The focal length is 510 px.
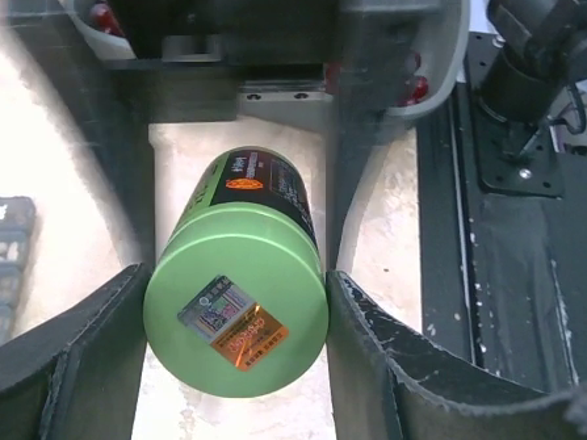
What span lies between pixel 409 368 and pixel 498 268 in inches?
13.88

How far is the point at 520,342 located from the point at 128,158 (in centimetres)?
31.7

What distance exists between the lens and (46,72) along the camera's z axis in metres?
0.139

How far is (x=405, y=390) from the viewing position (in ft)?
0.233

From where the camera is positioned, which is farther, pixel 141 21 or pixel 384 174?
pixel 384 174

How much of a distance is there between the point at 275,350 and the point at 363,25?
0.287 feet

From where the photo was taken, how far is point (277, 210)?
150mm

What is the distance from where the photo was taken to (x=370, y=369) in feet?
0.286

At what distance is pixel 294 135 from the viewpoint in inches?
18.00

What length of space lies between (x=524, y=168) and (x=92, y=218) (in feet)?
1.191

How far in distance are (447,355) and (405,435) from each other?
0.97 inches

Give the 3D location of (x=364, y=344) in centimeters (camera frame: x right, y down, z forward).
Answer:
(1.3, 2.2, 9.4)

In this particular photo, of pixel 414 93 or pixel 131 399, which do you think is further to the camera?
pixel 414 93

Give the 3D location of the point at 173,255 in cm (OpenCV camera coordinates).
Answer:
(-3.0, 0.9, 12.8)

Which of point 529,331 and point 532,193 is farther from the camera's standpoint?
point 532,193

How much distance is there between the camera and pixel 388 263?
1.320 ft

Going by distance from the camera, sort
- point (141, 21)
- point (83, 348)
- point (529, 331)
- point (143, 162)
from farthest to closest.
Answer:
point (529, 331) → point (143, 162) → point (141, 21) → point (83, 348)

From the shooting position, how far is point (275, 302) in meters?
0.133

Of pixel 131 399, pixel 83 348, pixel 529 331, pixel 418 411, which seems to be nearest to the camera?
pixel 418 411

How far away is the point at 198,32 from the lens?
158 millimetres

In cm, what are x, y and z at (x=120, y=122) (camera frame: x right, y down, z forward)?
(-5.7, -3.2, 16.4)

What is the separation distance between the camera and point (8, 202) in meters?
0.366

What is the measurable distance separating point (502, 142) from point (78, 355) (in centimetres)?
44.4
